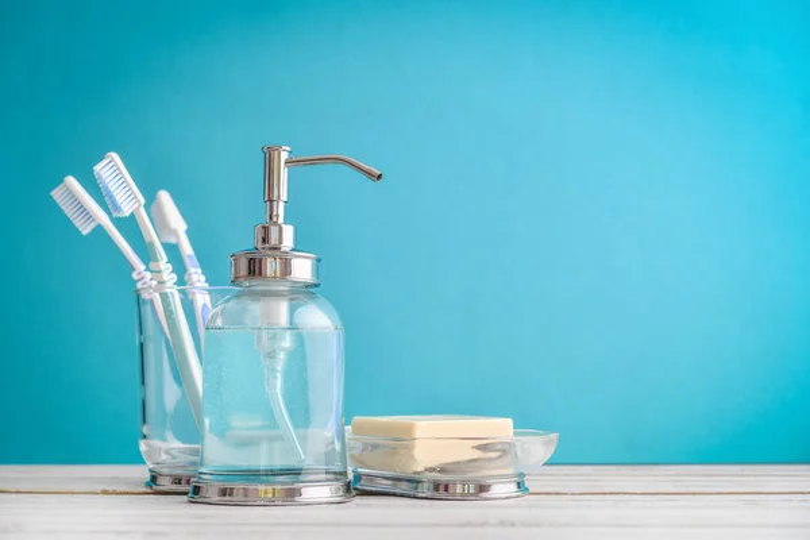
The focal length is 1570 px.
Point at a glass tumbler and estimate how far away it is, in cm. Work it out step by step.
Location: (169, 393)
Edges: (164, 490), (177, 288)
Size in pixels = √((177 − 164)² + (490 − 288)²) = 202 px
True size ≈ 10.9 cm
Depth = focal length × true size / size in pixels = 1570 × 10.9 / 202 = 84.7 cm
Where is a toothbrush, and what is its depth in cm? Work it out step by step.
Location: (161, 272)
Edges: (110, 153), (201, 425)
Size in pixels = √((201 − 110)² + (425 − 153)²) = 287 px
True size ≈ 15.4 cm
Depth = focal length × true size / size in pixels = 1570 × 15.4 / 287 = 84.2 cm
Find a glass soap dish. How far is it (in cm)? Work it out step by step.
Location: (448, 463)
Edges: (351, 466), (546, 461)
Size in pixels = √((546 − 351)² + (466 − 461)²) = 195 px
True size ≈ 10.2 cm
Depth = focal length × true size / size in pixels = 1570 × 10.2 / 195 = 82.1 cm
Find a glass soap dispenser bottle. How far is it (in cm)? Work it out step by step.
Location: (273, 370)
Edges: (265, 502), (286, 149)
Size in pixels = √((286 − 265)² + (502 − 149)²) = 354 px
True size ≈ 17.4 cm
Depth = focal length × true size / size in pixels = 1570 × 17.4 / 354 = 77.2 cm
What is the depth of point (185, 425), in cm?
84.6
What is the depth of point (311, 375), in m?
0.774
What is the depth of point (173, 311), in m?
0.840
